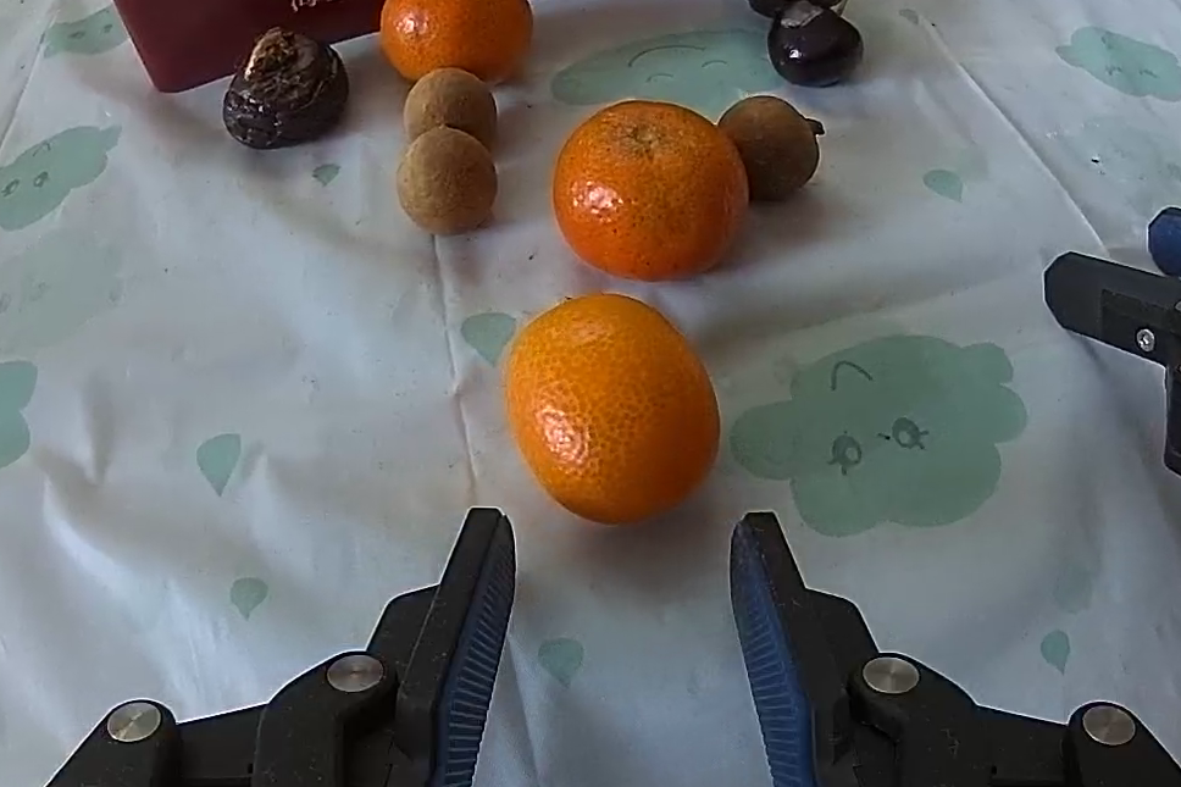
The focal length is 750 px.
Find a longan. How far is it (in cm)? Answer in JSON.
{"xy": [770, 145], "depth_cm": 16.8}
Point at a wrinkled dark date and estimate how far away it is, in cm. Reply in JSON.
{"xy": [286, 92], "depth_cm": 18.1}
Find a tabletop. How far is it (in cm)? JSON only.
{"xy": [125, 487], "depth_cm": 13.8}
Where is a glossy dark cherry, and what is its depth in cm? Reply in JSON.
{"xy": [815, 42], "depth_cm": 19.4}
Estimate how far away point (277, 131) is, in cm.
18.4
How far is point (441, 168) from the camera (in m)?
0.160
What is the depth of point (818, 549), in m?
0.136
